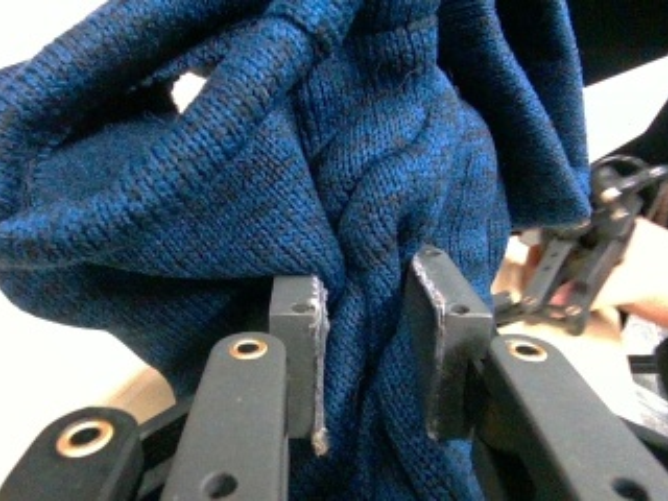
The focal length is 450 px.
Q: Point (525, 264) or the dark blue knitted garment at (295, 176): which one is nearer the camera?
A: The dark blue knitted garment at (295, 176).
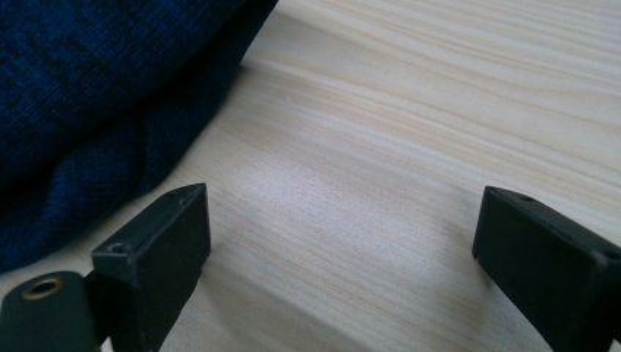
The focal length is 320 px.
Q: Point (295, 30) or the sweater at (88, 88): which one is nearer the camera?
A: The sweater at (88, 88).
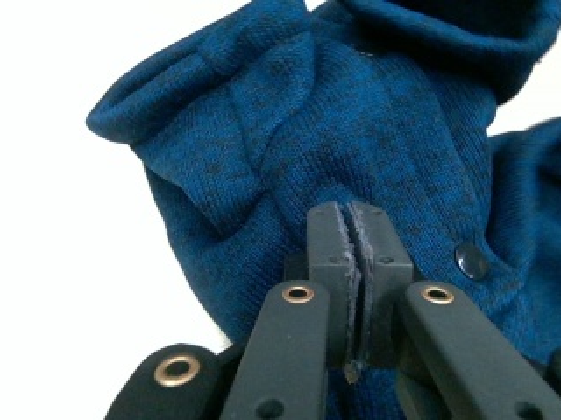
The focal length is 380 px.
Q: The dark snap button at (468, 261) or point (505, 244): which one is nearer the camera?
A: The dark snap button at (468, 261).
